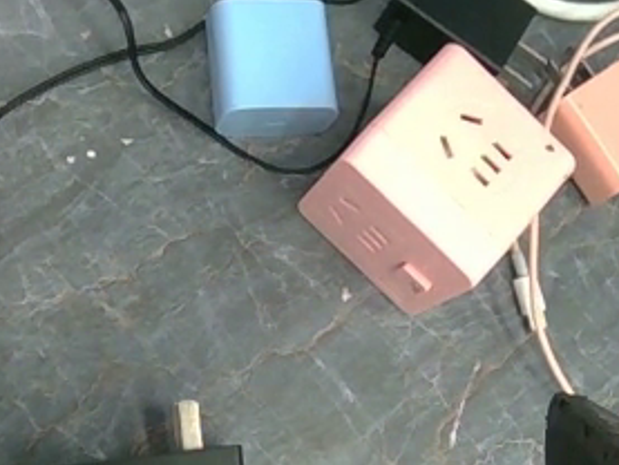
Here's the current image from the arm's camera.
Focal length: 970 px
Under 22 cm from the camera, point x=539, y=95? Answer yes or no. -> No
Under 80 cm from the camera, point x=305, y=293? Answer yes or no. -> Yes
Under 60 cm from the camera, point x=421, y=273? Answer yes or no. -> Yes
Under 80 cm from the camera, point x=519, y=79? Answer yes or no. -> Yes
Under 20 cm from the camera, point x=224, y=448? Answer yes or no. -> No
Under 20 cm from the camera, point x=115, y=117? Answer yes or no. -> No
